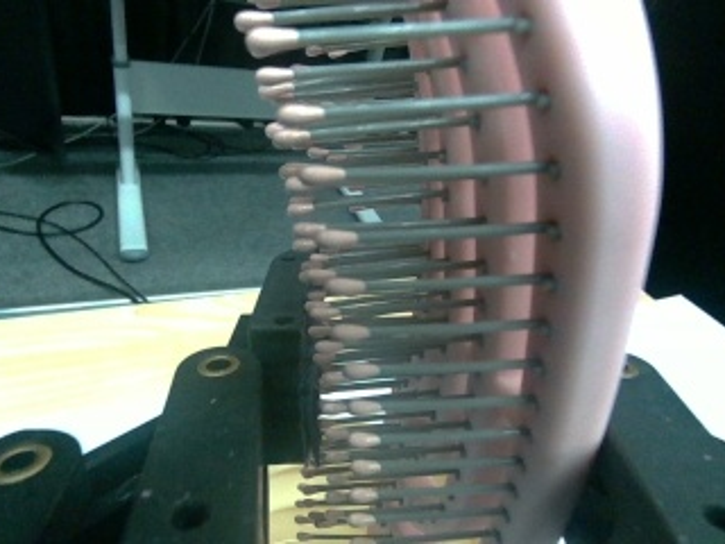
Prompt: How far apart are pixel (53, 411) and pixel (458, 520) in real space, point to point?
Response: Approximately 250mm.

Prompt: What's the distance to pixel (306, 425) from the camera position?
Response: It's roughly 84mm from the lens.

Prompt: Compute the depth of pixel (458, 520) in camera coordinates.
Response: The camera is 75mm from pixel (458, 520).

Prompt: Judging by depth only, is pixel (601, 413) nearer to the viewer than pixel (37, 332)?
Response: Yes

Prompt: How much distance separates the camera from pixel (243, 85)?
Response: Roughly 1498mm from the viewpoint.

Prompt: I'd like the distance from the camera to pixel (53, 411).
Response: 249mm or so.

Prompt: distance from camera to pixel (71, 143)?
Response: Maybe 1630mm.

